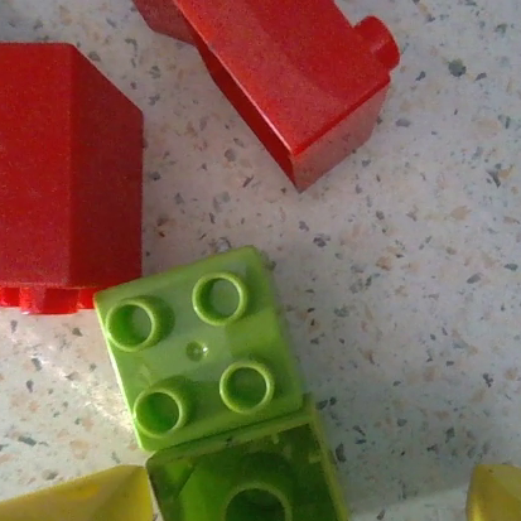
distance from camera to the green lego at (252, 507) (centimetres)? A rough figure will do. approximately 9 cm
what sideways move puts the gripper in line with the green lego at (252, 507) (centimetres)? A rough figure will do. left by 1 cm
